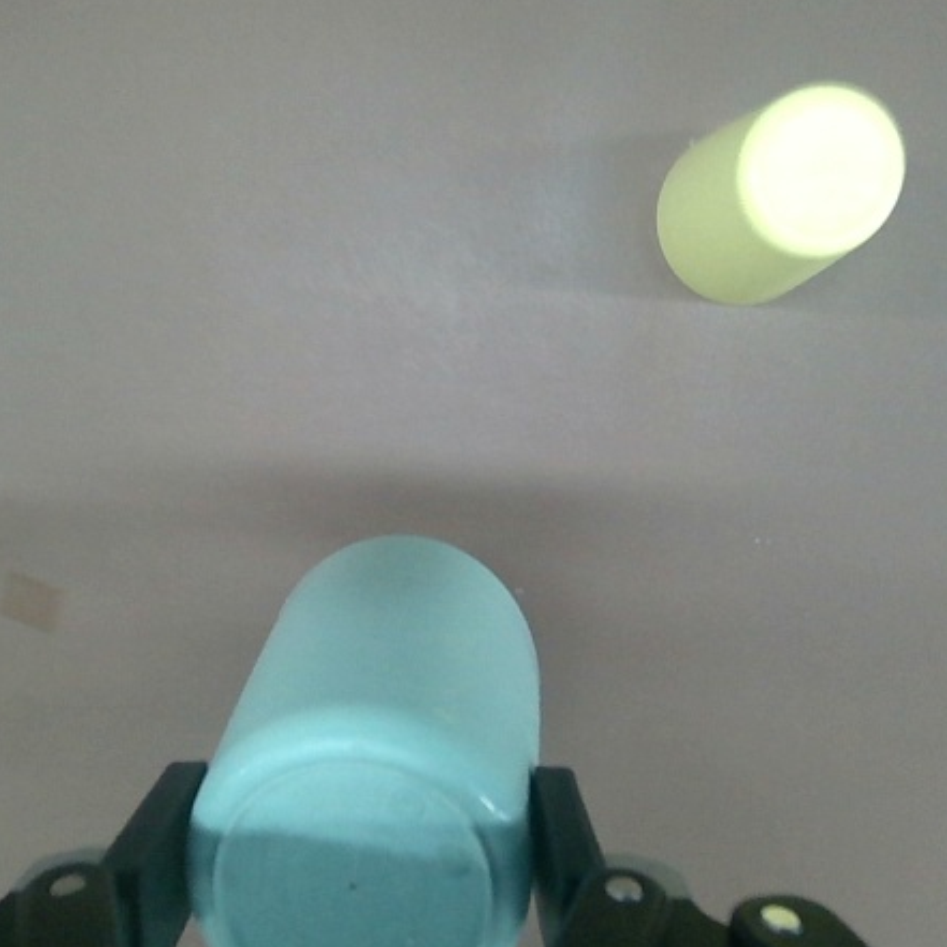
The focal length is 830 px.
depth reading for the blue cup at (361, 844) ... 0.127 metres
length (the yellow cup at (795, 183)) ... 0.097 metres
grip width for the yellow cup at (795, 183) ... 0.060 metres
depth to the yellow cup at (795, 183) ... 0.278 metres
